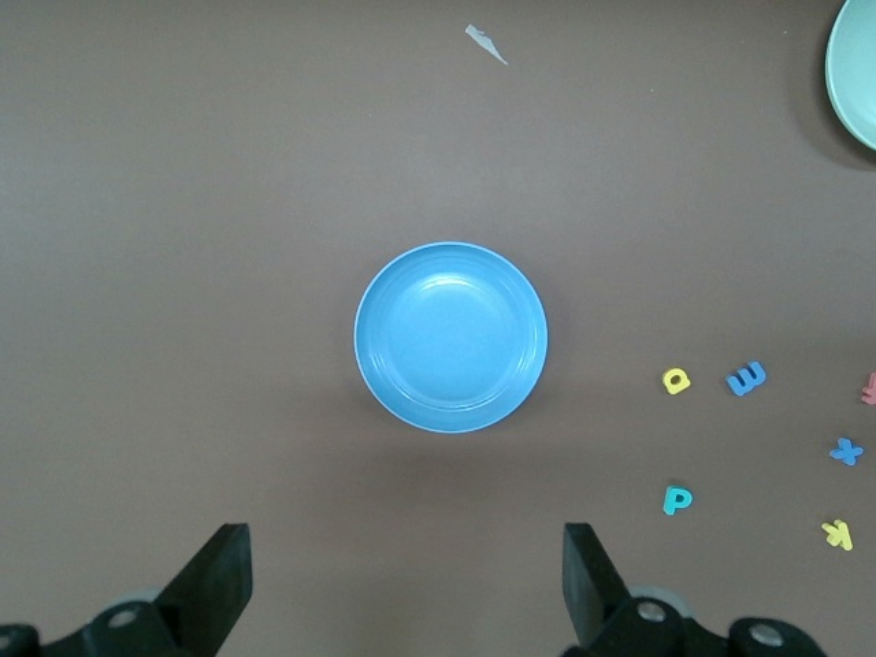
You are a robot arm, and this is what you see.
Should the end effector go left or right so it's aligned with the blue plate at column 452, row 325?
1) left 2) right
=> 2
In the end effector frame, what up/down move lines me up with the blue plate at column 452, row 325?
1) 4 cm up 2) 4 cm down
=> 1
